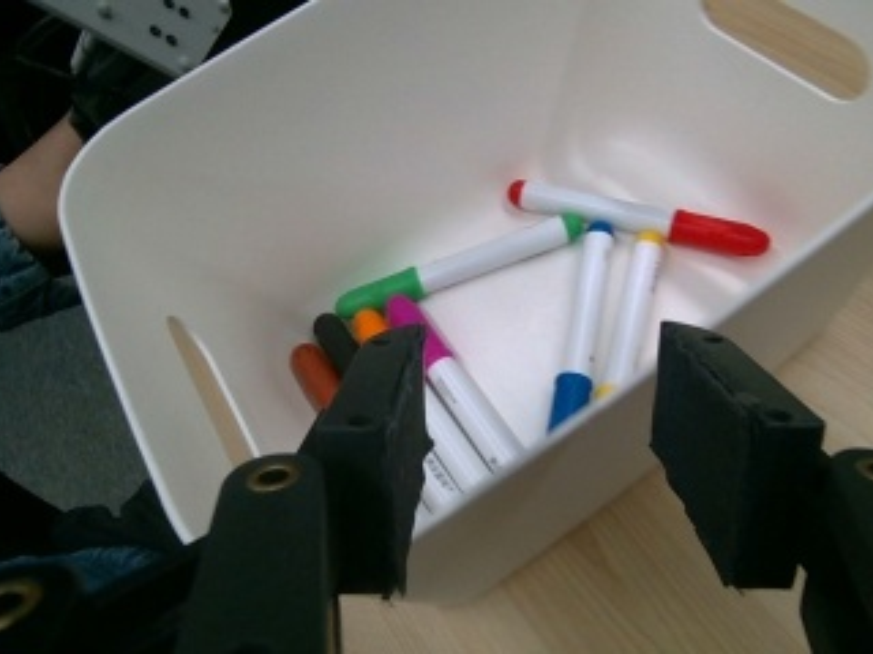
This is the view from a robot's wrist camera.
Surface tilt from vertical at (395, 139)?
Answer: 4 deg.
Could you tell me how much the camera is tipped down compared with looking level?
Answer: 59 deg.
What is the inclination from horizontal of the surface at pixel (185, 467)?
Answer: 86 deg.
